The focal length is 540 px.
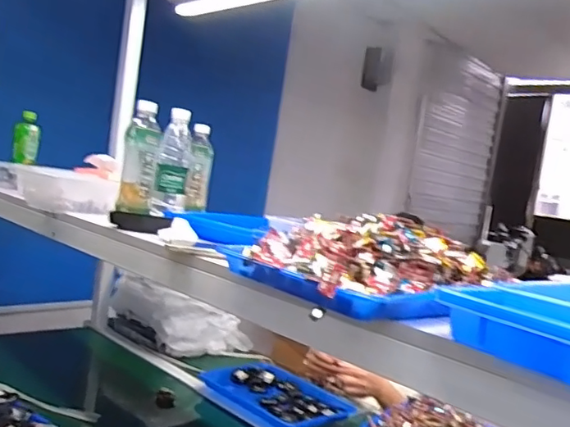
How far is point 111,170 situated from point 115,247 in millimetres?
272

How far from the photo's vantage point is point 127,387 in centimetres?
164.9

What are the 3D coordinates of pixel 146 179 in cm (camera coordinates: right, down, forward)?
(-23.4, -5.6, 91.0)

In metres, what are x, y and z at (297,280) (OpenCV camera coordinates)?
(0.012, 0.065, 0.522)

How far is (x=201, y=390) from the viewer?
1.29m

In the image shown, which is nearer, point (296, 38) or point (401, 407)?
point (401, 407)

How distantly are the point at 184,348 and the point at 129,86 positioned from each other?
744 mm

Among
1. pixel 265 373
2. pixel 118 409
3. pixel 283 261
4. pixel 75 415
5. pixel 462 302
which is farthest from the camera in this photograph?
pixel 118 409

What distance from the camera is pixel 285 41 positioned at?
2.58 m

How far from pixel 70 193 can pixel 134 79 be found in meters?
0.67

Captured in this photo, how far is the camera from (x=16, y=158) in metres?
1.44

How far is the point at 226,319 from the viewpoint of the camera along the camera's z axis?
1.57 metres

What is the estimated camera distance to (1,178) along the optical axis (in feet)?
4.03

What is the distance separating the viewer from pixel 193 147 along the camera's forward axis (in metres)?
1.13

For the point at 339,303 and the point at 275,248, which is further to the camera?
the point at 275,248

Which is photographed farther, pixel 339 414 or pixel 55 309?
pixel 55 309

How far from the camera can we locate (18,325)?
1995 mm

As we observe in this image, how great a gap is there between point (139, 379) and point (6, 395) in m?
0.66

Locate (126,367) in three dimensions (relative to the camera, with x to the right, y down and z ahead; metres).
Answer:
(-0.486, 0.473, 1.645)

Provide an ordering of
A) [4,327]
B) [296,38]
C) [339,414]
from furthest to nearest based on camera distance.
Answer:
[296,38] > [4,327] > [339,414]

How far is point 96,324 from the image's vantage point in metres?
1.63

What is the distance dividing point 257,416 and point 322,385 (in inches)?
10.14

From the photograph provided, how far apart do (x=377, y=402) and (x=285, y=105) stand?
1.82 m
